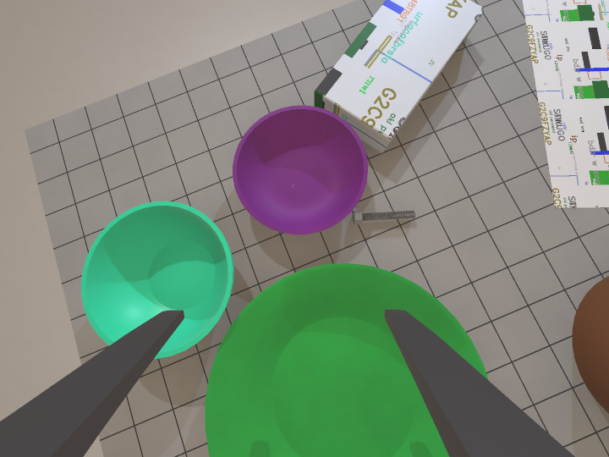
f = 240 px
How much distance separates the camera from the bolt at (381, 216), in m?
Around 0.180m.

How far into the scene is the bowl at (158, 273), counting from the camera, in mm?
Roughly 183mm from the viewpoint.

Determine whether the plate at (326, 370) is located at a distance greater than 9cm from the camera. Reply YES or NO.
YES

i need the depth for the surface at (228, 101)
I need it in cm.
It's roughly 20.6cm from the lens.

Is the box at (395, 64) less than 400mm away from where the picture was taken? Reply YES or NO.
YES

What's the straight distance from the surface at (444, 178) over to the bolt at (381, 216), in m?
Looks like 0.062m.

